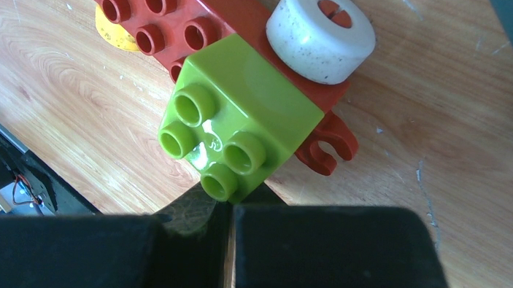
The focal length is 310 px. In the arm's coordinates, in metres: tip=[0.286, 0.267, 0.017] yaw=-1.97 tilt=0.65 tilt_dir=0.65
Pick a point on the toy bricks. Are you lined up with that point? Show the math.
Toy bricks: at (236, 119)
Going straight down, the gripper lands at: (241, 156)
Error right in the image ~ 0.035 m
Error up in the image ~ 0.058 m
Image right, in the arm's axes = (cos(yaw), sin(yaw)) = (cos(-1.97), sin(-1.97)) = (-0.389, -0.921)
Image up, in the arm's axes = (-sin(yaw), cos(yaw)) = (0.921, -0.389)
Move = error right * image right + error up * image up = 0.035 * (-0.389, -0.921) + 0.058 * (0.921, -0.389) = (0.040, -0.055) m
New position = tip + move = (0.286, 0.267) + (0.040, -0.055) = (0.326, 0.212) m
Distance to move = sqrt(0.040**2 + (-0.055)**2) = 0.068 m
Lined up (within 0.02 m)? 0.068 >= 0.02, so no
